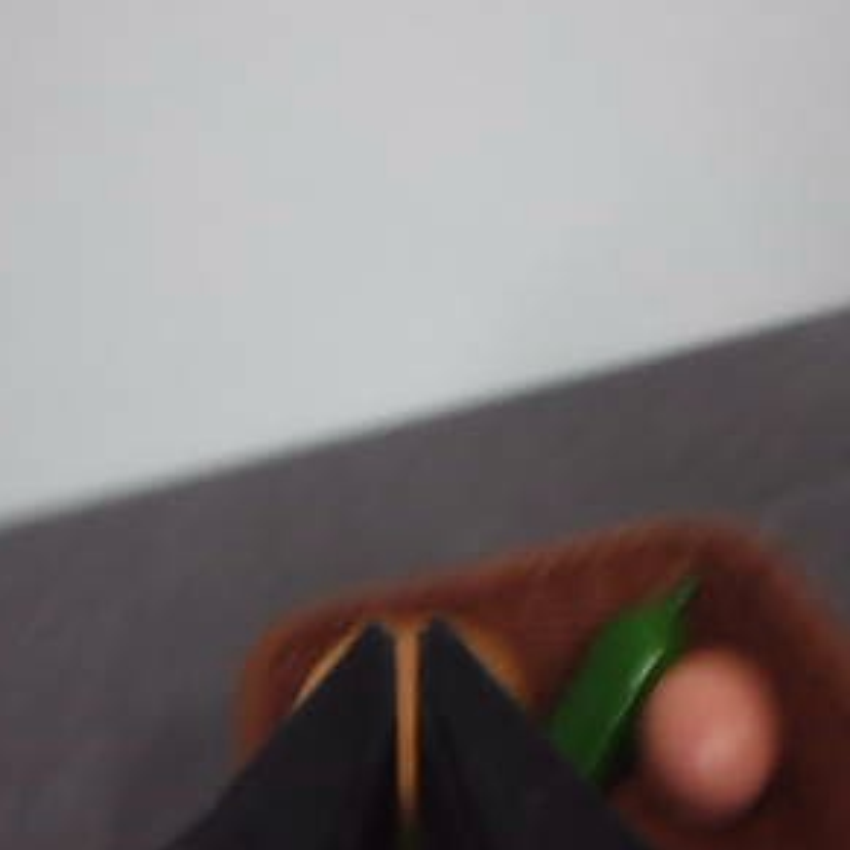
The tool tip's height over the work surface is 0.26 m.
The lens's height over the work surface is 0.33 m.
